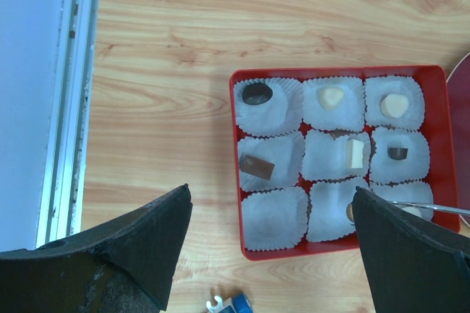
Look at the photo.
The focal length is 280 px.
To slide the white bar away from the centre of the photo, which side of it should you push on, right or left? left
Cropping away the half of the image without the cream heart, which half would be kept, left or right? right
